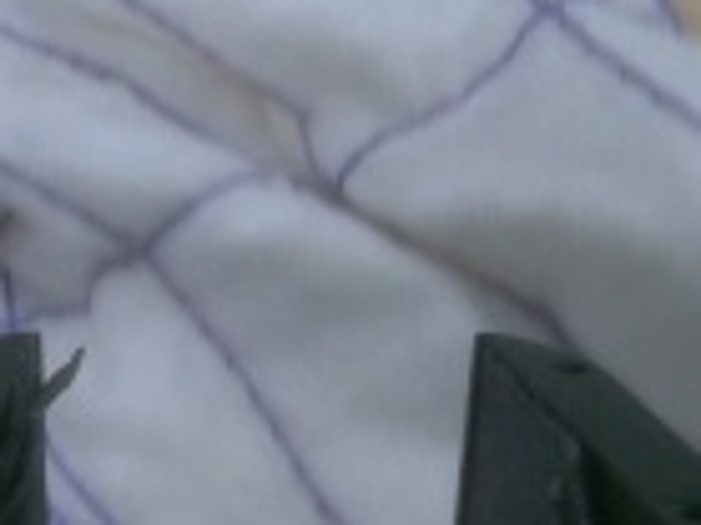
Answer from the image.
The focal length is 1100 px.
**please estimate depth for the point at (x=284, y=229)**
The camera is 16.3 cm from the point at (x=284, y=229).

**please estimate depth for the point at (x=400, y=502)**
The camera is 14.8 cm from the point at (x=400, y=502).

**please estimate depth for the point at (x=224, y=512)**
The camera is 14.8 cm from the point at (x=224, y=512).

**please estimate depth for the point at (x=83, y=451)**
The camera is 15.6 cm from the point at (x=83, y=451).

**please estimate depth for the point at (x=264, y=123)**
The camera is 17.5 cm from the point at (x=264, y=123).

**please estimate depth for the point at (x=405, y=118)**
The camera is 16.4 cm from the point at (x=405, y=118).

